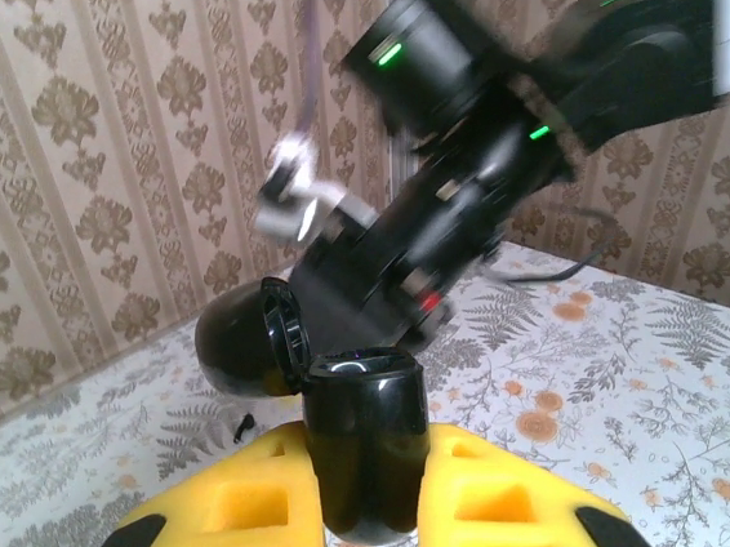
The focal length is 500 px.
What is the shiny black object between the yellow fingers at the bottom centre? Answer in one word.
Cup
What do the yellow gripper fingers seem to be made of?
Yellow plastic
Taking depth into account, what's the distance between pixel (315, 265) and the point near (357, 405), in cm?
About 17.9 cm, straight-line.
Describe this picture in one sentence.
A yellow gripper holds a shiny black cup-like object over a surface with a floral and fern print, with another black cup-like object and a blurry dark robot arm nearby and patterned wallpaper behind.
